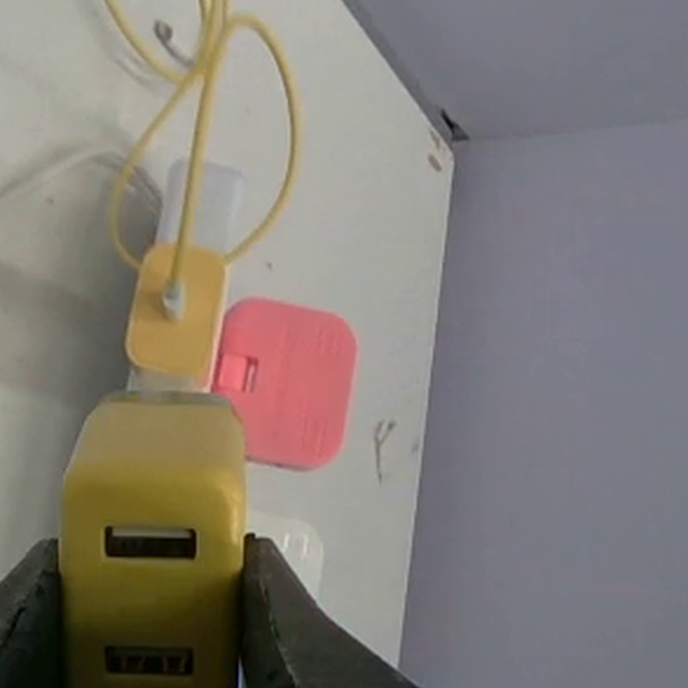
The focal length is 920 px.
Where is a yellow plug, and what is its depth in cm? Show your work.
Position in the image: (153, 534)
Edge pixels: (59, 558), (242, 558)
Size in pixels = 242 - 59 = 183 px
True size ≈ 2.4 cm
Distance from the camera = focal length * true size / size in pixels = 920 * 2.4 / 183 = 12.1 cm
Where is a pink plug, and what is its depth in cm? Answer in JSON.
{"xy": [284, 382], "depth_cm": 35.6}
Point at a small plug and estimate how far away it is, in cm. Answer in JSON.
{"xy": [179, 312], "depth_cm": 29.6}
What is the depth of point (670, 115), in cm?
72.8
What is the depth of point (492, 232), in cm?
80.1
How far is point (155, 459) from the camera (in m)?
0.12
